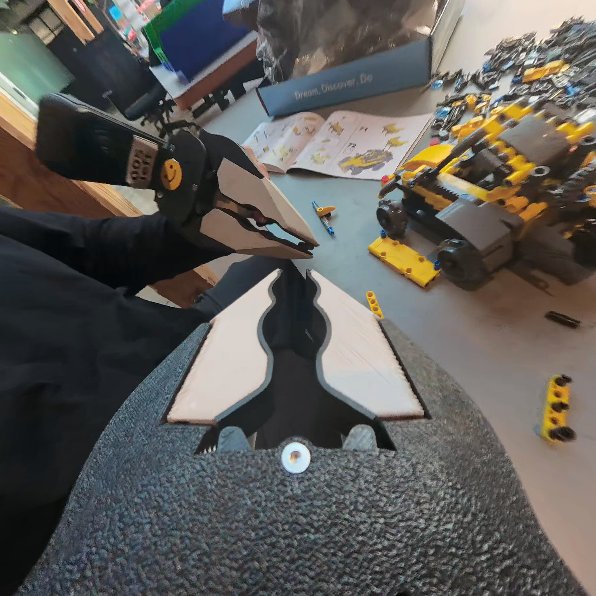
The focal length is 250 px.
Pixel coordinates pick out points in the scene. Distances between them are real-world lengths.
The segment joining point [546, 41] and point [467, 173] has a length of 11.3 in.
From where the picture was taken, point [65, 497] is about 7.2 in away.
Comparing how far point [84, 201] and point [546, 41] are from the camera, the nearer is point [546, 41].
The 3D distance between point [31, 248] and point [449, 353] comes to 17.5 in.
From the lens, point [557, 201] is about 6.1 in away.
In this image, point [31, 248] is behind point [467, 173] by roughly 3.2 in.
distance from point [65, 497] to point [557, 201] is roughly 15.3 in
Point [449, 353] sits 7.6 in from the camera.
